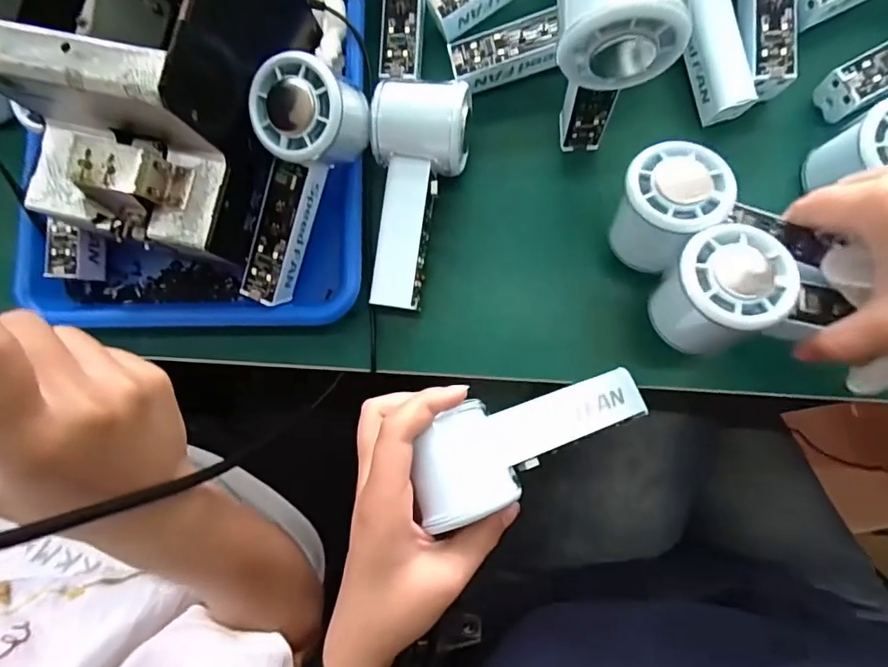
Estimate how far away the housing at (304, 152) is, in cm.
33.5
